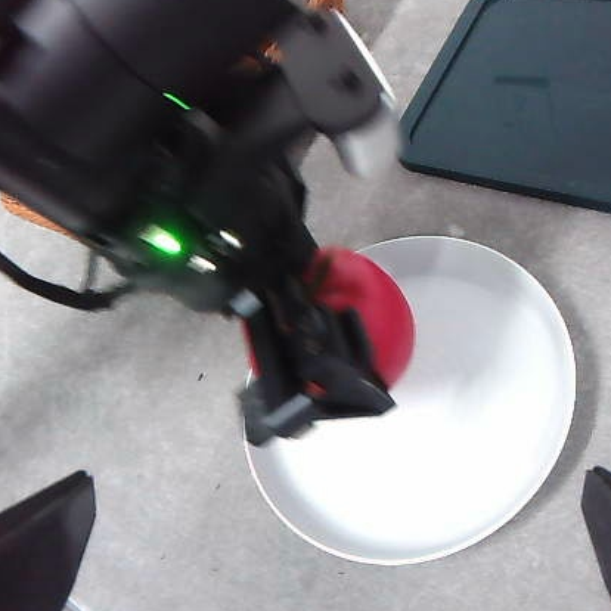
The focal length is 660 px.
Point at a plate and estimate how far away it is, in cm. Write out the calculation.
Position in the image: (489, 424)
Edges: (339, 556), (515, 262)
Size in the image = sqrt((515 - 339)^2 + (556 - 262)^2) = 343 px
True size: about 18.0 cm
Distance = focal length * true size / size in the image = 660 * 18.0 / 343 = 34.6 cm
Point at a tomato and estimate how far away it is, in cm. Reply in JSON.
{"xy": [371, 312], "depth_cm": 28.6}
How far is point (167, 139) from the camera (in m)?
0.209
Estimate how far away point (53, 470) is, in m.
0.454
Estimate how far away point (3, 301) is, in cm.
56.1
